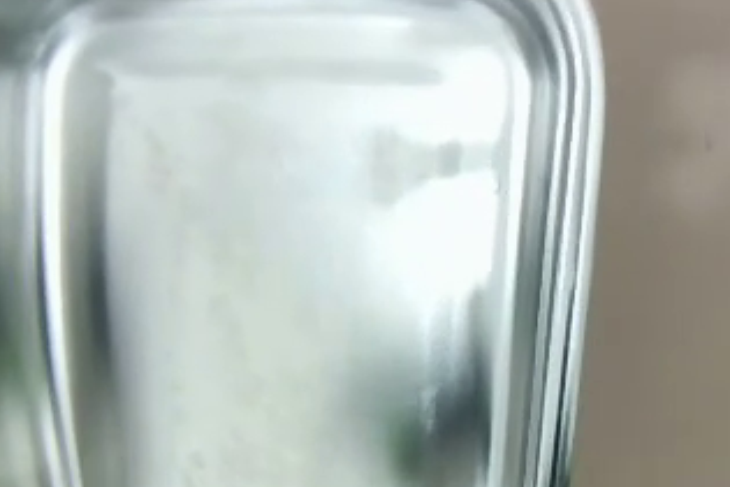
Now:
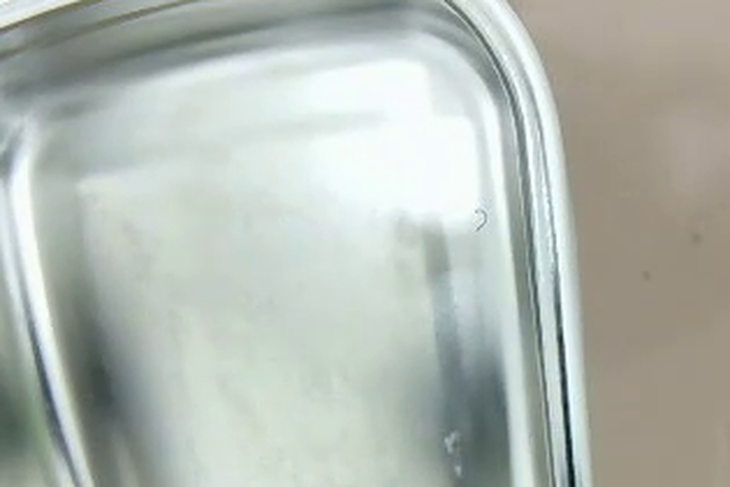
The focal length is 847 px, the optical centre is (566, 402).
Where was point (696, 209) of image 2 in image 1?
out of view
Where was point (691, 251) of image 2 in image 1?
out of view
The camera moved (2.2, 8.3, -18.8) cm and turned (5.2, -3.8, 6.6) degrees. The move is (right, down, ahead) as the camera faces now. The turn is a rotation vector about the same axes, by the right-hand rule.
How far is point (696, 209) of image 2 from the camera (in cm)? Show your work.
Match in image 1: out of view, so can't triangulate
Depth ~ 34.9 cm
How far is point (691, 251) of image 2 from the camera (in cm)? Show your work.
Match in image 1: out of view, so can't triangulate
Depth ~ 35.4 cm
